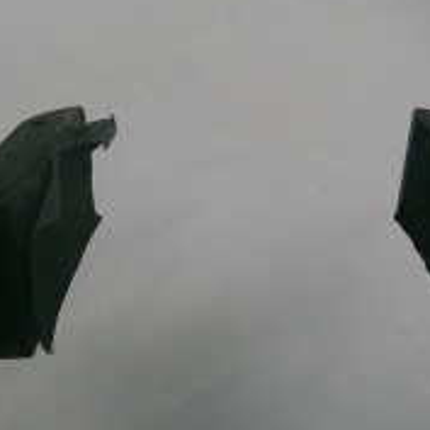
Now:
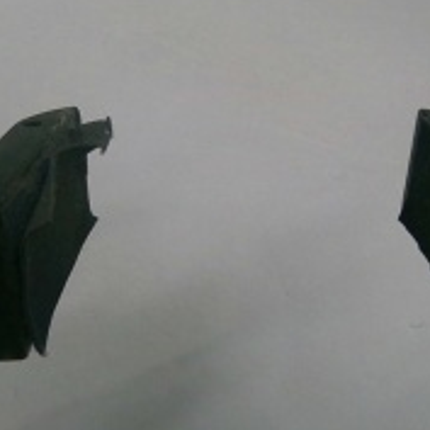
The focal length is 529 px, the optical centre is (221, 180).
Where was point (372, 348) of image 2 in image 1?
[364, 361]
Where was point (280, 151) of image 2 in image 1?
[265, 168]
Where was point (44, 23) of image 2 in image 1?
[31, 62]
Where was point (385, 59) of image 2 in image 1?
[369, 64]
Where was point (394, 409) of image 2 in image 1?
[387, 421]
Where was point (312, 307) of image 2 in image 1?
[301, 323]
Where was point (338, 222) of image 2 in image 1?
[326, 235]
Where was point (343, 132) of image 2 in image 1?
[329, 142]
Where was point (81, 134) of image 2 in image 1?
on the gripper
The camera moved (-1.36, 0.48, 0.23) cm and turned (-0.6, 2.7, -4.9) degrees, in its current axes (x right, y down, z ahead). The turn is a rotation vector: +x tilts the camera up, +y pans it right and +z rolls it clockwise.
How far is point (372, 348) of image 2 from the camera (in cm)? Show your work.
Match in image 1: (364, 361)
Lens distortion: small
Without the rotation = (364, 361) rotated by (0.6, -2.7, 4.9) degrees = (322, 363)
Disparity in x = 322 − 372 = -50 px
Pixels from centre = 322 − 221 = 101 px
Depth = (focal length × move right − pixels from centre × move ahead) ÷ disparity = (529 × (-1.36) − 101 × 0.23) ÷ (-50) = (-719.44 − 23.23) ÷ (-50) = -742.67 ÷ (-50) = 14.9 cm
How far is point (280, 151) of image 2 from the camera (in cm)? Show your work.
Match in image 1: (265, 168)
Lens distortion: small
Without the rotation = (265, 168) rotated by (0.6, -2.7, 4.9) degrees = (241, 165)
Disparity in x = 241 − 280 = -39 px
Pixels from centre = 241 − 221 = 20 px
Depth = (focal length × move right − pixels from centre × move ahead) ÷ disparity = (529 × (-1.36) − 20 × 0.23) ÷ (-39) = (-719.44 − 4.6) ÷ (-39) = -724.04 ÷ (-39) = 18.6 cm
